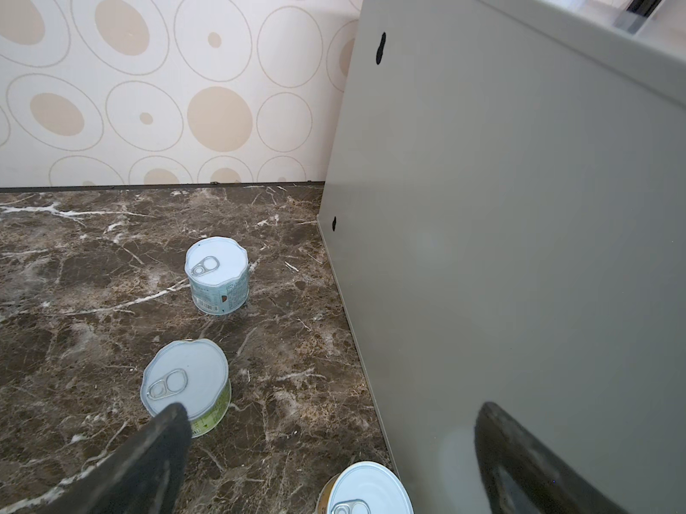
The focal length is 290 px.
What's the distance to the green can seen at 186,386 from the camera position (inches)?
About 10.3 in.
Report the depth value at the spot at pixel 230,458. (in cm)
About 28.6 cm.
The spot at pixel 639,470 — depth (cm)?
About 12.0 cm.
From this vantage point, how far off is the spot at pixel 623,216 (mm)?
About 119 mm.
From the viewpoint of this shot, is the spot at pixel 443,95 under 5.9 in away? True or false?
False.
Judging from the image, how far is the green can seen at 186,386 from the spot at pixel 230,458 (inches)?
About 3.4 in.
